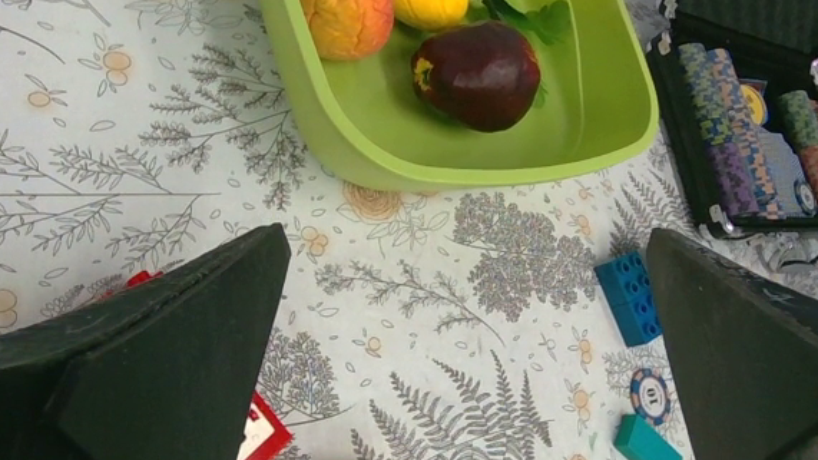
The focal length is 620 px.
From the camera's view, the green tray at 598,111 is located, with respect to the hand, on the right.
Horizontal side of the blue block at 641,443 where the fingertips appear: left
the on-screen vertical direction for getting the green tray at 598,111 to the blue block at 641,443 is down
